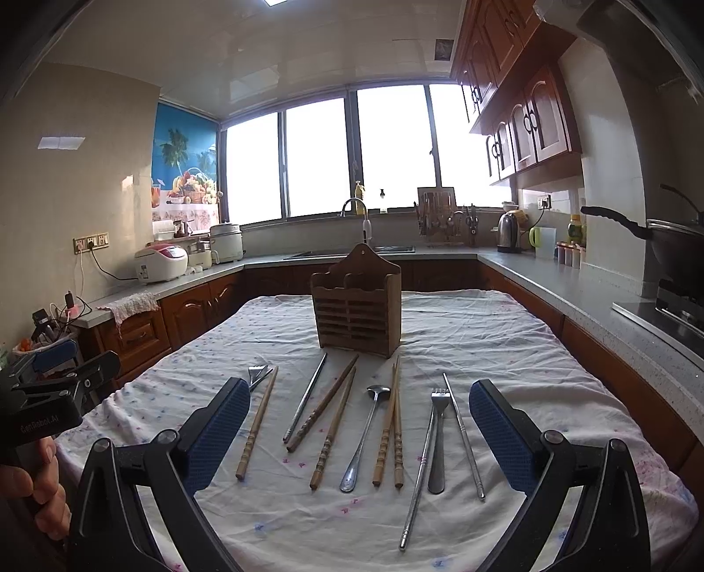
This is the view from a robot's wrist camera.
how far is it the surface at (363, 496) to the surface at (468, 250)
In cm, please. 143.9
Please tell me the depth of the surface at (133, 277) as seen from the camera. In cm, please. 118.6
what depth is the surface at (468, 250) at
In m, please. 1.403
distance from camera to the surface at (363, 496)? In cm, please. 18.1
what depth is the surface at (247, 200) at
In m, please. 2.079
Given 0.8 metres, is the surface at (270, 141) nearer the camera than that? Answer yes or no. no
